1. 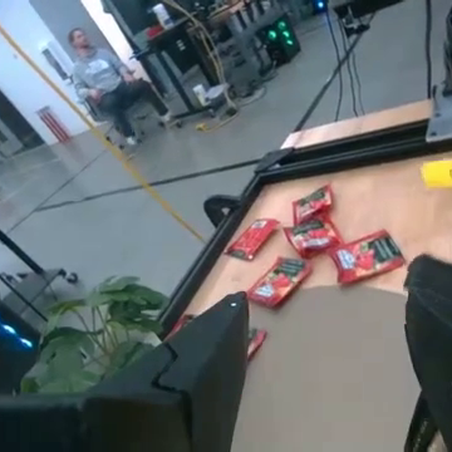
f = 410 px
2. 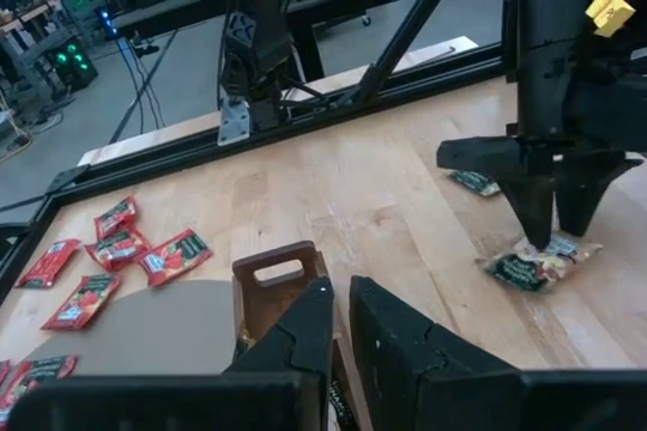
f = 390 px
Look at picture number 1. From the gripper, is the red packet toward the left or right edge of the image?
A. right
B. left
A
